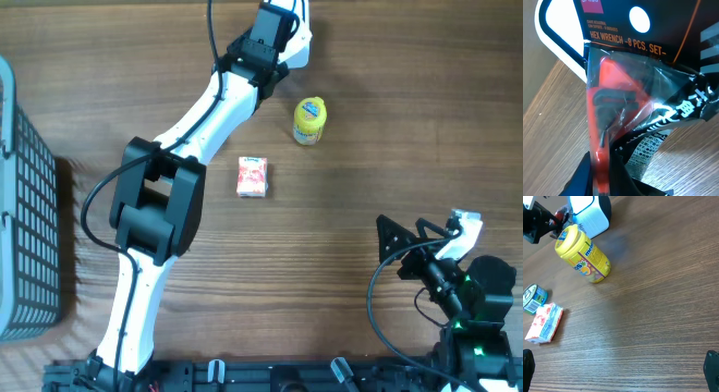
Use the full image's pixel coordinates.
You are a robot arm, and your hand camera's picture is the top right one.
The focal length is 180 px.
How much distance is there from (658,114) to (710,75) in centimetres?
2.4

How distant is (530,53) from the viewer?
23.5 cm

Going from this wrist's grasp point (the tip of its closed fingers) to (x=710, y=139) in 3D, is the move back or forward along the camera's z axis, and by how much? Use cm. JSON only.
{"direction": "forward", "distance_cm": 5.4}

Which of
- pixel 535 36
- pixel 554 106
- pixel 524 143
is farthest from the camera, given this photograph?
pixel 524 143

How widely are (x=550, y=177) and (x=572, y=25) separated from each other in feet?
0.72

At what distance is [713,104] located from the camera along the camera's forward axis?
0.231ft

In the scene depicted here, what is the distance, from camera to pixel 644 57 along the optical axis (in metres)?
0.08

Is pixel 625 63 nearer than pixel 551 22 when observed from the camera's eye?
Yes

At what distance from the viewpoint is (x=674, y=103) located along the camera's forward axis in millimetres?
72

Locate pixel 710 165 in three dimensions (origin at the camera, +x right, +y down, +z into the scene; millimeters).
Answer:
(70, 53, 147)

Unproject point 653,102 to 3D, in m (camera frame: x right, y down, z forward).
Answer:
(0.013, 0.002, 0.076)

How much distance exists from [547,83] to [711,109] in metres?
0.24

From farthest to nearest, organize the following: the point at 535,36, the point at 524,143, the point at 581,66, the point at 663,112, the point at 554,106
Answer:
the point at 524,143 > the point at 554,106 > the point at 535,36 > the point at 581,66 > the point at 663,112

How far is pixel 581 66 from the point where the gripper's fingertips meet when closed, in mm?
67

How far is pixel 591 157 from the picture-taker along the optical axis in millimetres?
79

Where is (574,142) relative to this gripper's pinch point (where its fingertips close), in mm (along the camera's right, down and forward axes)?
(-51, 25, 131)

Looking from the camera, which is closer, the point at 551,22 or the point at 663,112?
the point at 663,112

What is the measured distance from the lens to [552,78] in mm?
258

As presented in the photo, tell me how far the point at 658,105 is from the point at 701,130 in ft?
0.31

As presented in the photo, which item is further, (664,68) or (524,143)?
(524,143)

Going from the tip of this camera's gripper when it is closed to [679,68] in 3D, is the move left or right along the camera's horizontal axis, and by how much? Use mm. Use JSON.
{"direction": "right", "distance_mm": 35}

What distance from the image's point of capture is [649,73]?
0.08m

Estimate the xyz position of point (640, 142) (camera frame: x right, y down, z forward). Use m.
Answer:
(0.010, 0.022, 0.091)

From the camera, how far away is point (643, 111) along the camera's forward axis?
0.253ft

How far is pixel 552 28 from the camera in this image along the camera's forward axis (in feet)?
0.42

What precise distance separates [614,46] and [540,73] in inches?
8.78
